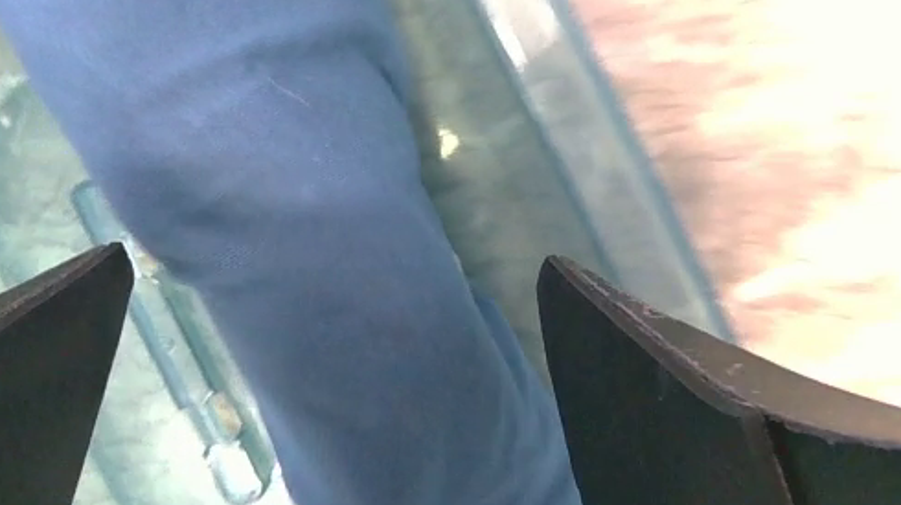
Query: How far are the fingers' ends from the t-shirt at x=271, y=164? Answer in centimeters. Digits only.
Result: 2.5
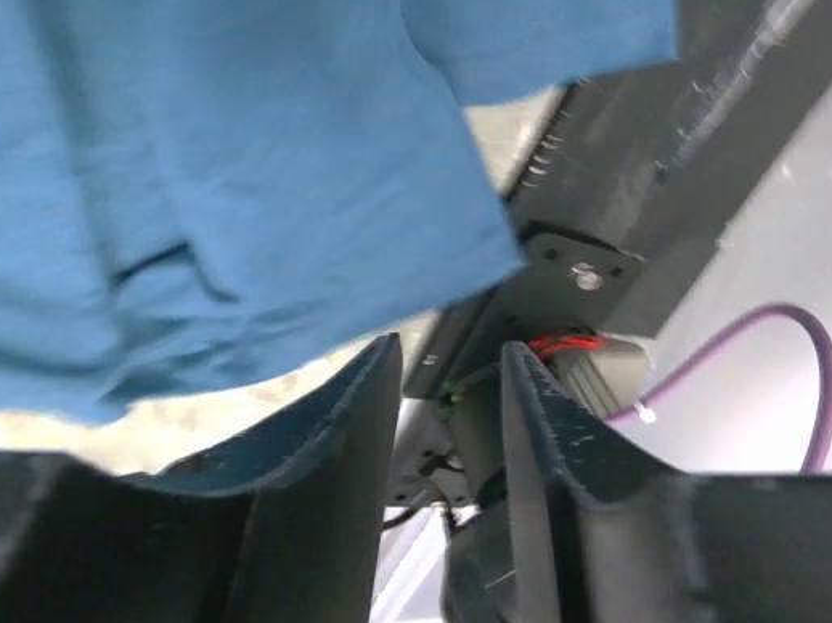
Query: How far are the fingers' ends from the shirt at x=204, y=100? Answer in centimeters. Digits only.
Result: 13.2
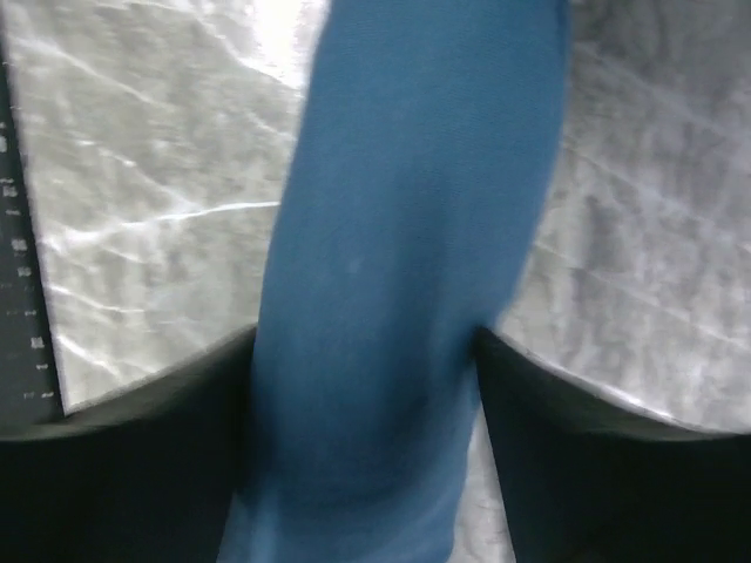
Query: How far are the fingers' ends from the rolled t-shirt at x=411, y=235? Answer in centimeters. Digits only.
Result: 4.7
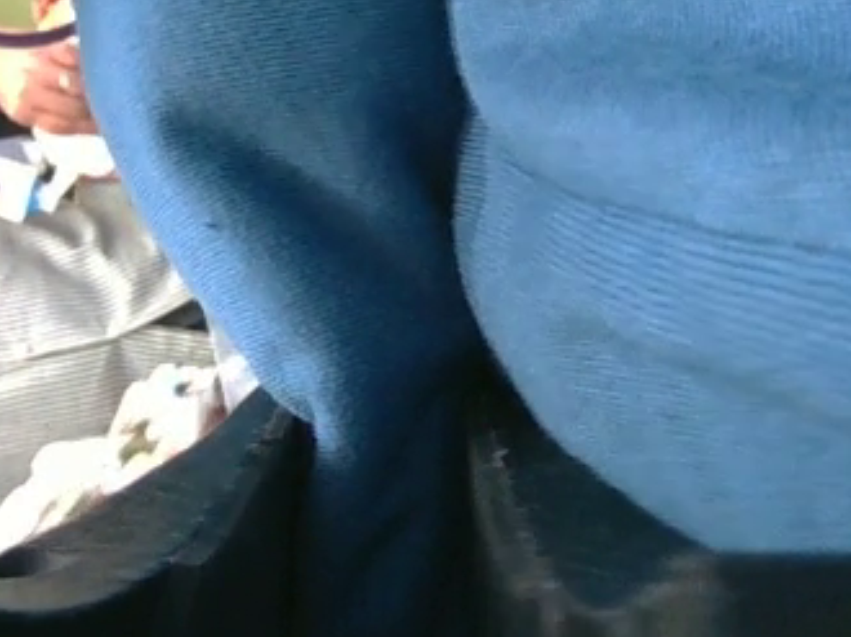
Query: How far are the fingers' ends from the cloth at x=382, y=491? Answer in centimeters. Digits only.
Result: 3.7
